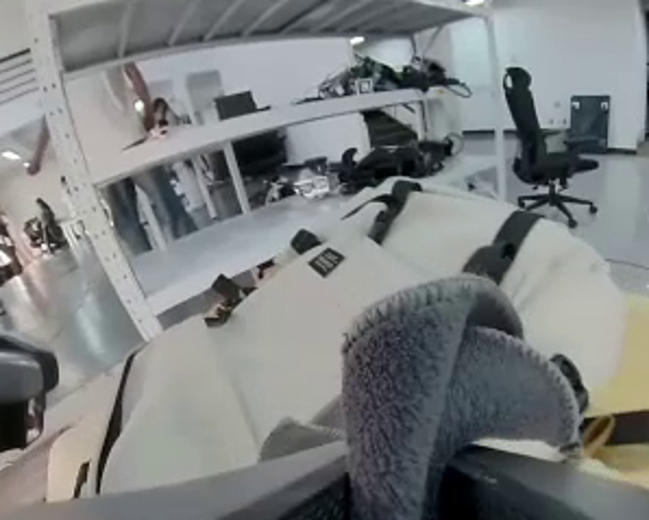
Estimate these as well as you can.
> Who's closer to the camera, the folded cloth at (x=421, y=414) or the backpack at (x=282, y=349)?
the folded cloth
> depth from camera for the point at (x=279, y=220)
129 cm
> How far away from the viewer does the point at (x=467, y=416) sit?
8 cm
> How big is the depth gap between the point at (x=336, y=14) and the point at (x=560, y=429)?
124 cm
